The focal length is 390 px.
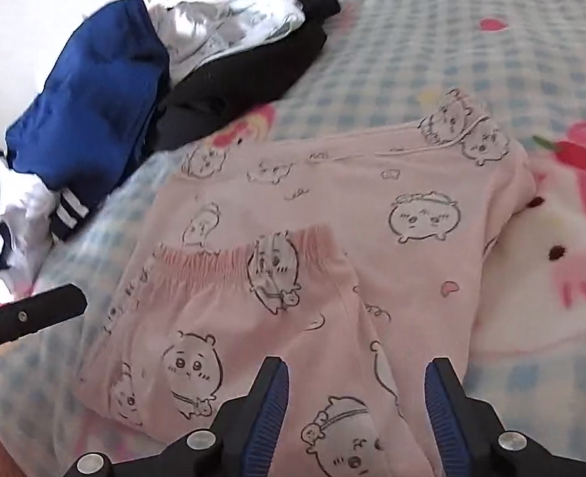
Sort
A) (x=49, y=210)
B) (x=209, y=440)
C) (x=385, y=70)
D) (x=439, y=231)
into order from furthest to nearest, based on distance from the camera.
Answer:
(x=49, y=210) → (x=385, y=70) → (x=439, y=231) → (x=209, y=440)

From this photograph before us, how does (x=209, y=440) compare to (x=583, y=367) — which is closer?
(x=209, y=440)

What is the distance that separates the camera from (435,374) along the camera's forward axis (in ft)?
0.326

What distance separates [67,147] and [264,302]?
37.4cm

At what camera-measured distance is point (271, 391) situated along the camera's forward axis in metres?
0.100

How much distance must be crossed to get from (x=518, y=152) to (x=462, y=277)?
0.091 m

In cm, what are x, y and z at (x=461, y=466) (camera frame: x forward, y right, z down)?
(6.7, 3.5, 4.9)

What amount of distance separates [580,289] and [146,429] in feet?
0.787

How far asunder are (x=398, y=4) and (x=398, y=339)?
507 millimetres

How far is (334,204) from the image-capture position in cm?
24.2

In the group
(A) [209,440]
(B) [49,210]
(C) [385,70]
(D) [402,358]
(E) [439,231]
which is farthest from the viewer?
(B) [49,210]

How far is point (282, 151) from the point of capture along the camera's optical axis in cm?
30.4

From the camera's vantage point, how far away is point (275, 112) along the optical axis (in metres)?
0.381

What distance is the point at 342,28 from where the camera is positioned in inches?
19.27

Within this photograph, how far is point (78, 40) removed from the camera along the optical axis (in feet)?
1.370

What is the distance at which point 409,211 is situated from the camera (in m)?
0.214

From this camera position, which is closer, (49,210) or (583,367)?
(583,367)

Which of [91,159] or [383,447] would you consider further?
[91,159]

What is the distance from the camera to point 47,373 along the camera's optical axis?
272 mm

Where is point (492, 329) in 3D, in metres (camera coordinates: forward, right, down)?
(0.157, 0.091, 0.041)

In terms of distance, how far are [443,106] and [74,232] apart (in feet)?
1.345

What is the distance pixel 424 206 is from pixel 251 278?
105mm

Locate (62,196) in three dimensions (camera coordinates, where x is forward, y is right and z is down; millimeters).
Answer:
(430, -297, -58)
